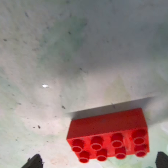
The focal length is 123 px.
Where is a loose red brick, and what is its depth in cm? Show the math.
Pixel: (108, 136)
Endpoints: (69, 145), (147, 131)
Size in pixels = sqrt((147 - 69)**2 + (145 - 131)**2) = 79 px
Real size ~ 6.1 cm
Distance from the camera = focal length * real size / size in pixels = 123 * 6.1 / 79 = 9.5 cm
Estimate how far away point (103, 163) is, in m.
0.15
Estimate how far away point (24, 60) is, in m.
0.08
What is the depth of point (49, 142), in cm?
13.4
